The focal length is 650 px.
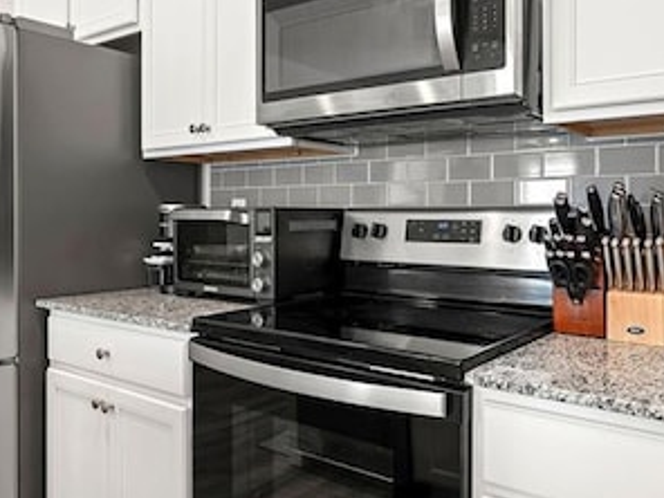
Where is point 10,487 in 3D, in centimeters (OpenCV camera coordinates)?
(-100, 75, 226)

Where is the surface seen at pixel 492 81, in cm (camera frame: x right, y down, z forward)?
(35, -37, 136)

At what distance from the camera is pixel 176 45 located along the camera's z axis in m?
2.32

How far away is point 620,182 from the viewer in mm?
1562

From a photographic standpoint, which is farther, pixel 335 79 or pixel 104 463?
pixel 104 463

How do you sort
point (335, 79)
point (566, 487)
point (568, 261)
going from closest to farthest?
point (566, 487) < point (568, 261) < point (335, 79)

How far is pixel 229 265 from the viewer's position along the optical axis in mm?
2135

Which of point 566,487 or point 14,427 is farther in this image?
point 14,427

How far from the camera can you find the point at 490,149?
6.06ft

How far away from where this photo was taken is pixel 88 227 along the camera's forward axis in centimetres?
240

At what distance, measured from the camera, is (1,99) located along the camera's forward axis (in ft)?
7.27

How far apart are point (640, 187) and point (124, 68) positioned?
6.13 ft

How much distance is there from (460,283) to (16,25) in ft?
5.44

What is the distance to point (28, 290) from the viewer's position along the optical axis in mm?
2260

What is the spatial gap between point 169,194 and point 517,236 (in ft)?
4.96

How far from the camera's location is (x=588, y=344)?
1.35 metres

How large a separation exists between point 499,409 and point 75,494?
1.56 meters

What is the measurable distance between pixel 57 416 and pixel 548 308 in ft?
5.24

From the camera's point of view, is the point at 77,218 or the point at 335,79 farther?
the point at 77,218

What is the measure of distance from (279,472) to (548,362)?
0.68 m

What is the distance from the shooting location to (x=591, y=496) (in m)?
1.05

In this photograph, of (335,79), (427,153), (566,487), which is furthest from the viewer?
(427,153)

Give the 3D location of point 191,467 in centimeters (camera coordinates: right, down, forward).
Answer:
(-34, 55, 173)
